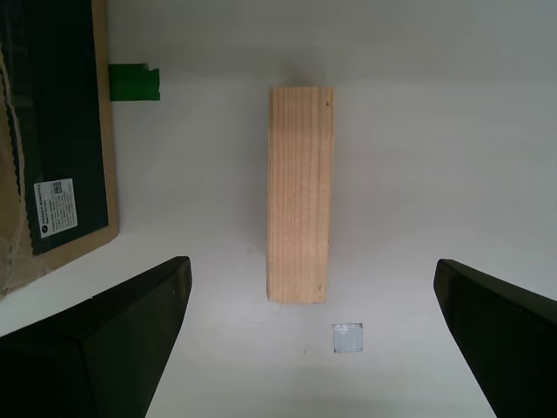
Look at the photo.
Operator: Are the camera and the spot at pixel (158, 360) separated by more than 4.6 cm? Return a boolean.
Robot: True
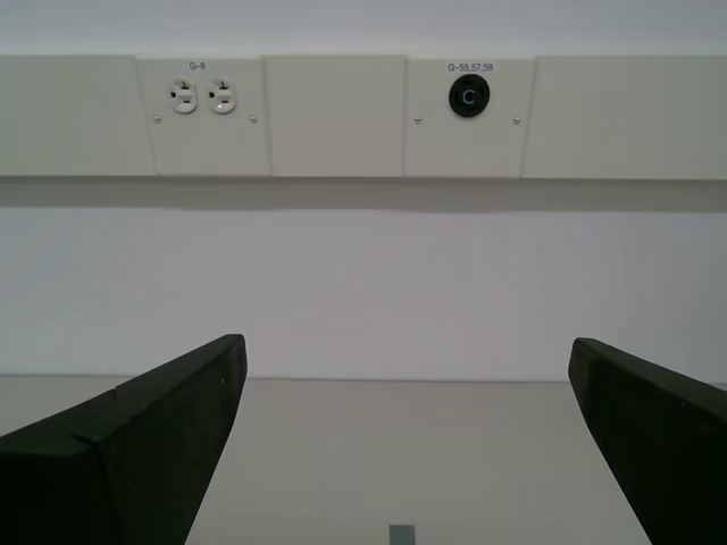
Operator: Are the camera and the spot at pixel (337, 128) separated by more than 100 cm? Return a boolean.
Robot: False
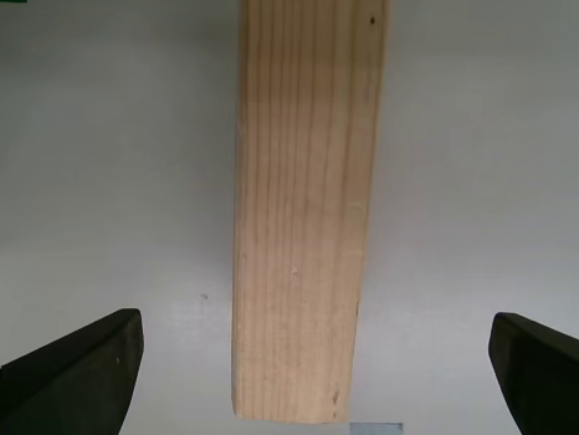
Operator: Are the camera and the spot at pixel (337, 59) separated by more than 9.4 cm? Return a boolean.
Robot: True
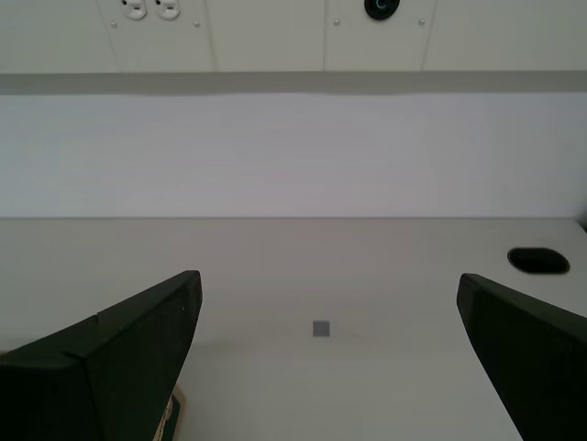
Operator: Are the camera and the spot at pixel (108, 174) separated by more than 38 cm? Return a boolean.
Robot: True
